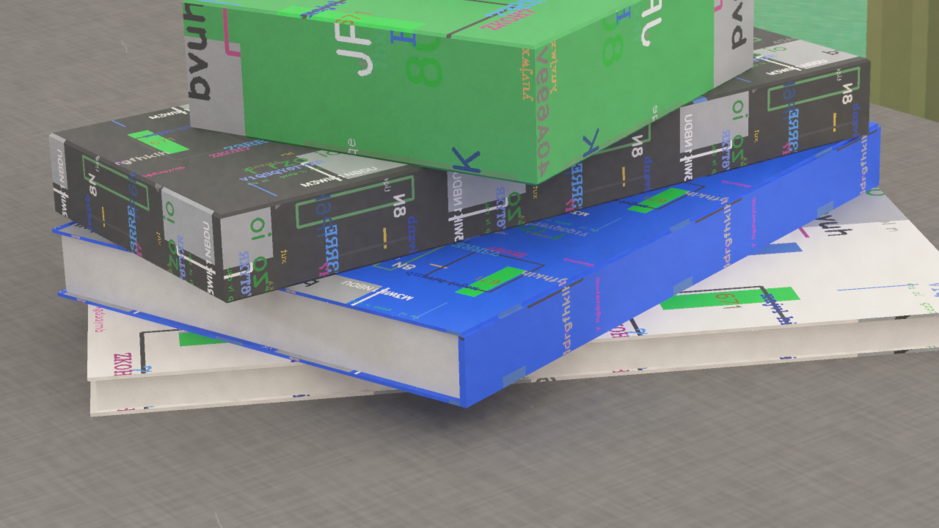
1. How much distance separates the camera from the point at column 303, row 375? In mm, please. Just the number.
657
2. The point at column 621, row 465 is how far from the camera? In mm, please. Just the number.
614
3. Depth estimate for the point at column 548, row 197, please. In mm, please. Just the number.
692
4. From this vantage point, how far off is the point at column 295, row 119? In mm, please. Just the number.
680
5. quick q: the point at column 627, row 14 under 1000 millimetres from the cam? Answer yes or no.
Yes
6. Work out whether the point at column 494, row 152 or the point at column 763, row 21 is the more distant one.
point at column 763, row 21
